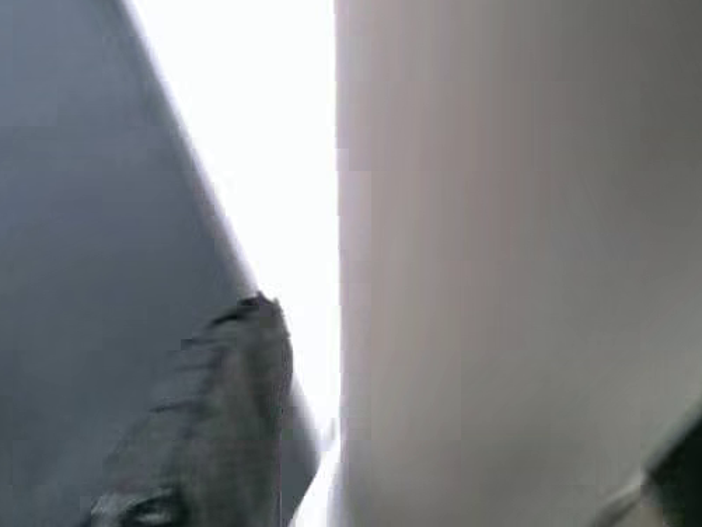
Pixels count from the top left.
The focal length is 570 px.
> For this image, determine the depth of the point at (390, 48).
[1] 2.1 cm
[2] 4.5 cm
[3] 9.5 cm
[2]
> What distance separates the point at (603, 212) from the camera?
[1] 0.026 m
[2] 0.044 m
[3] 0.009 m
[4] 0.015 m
[2]
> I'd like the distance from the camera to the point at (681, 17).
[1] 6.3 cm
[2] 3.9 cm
[2]
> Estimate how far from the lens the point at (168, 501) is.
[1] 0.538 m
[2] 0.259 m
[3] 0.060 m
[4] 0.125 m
[3]
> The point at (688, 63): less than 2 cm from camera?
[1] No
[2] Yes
[1]
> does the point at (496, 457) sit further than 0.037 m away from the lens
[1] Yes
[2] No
[1]
